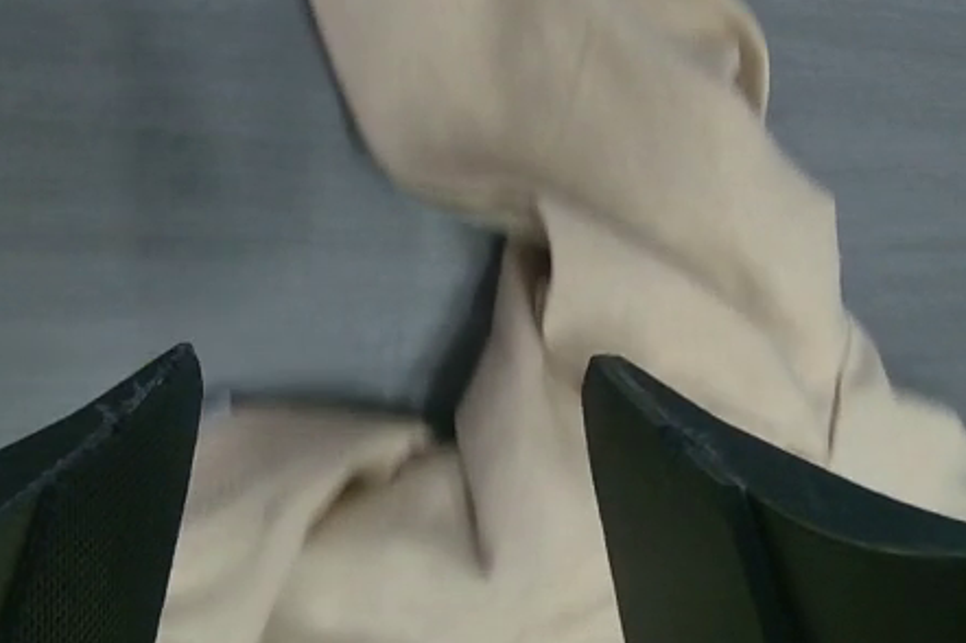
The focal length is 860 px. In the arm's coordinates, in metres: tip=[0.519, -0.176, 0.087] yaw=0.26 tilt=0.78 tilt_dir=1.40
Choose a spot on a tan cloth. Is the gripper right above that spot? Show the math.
Tan cloth: pixel (387, 613)
Going straight down, the gripper lands at: (299, 294)
Error right in the picture ~ 0.015 m
Error up in the picture ~ -0.079 m
Picture right, in the arm's axes = (cos(yaw), sin(yaw)) = (cos(0.26), sin(0.26)) = (0.966, 0.257)
Picture up, in the arm's axes = (-sin(yaw), cos(yaw)) = (-0.257, 0.966)
Move = error right * picture right + error up * picture up = 0.015 * (0.966, 0.257) + (-0.079) * (-0.257, 0.966) = (0.035, -0.072) m
Target = tip + move = (0.519, -0.176) + (0.035, -0.072) = (0.554, -0.248) m
Length of the move = sqrt(0.035**2 + (-0.072)**2) = 0.080 m
Lined up (within 0.02 m)? 0.080 >= 0.02, so no
